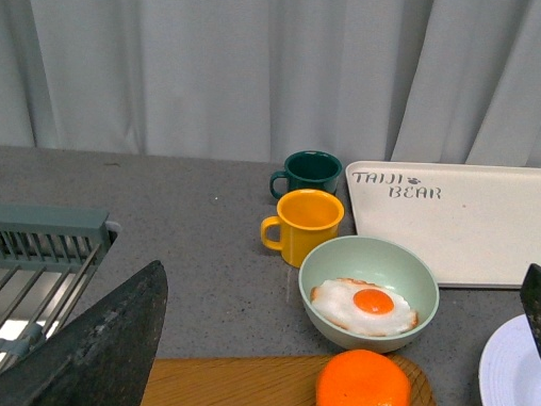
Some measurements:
Which side of the frame should the arm head for if it wants to avoid the fried egg near x=362, y=307: right or left?
A: right
B: left

B: left

Sweeping upward from the bottom border of the picture, would the fried egg near x=362, y=307 be reached after the orange near x=362, y=387?
A: yes
B: no

A: yes

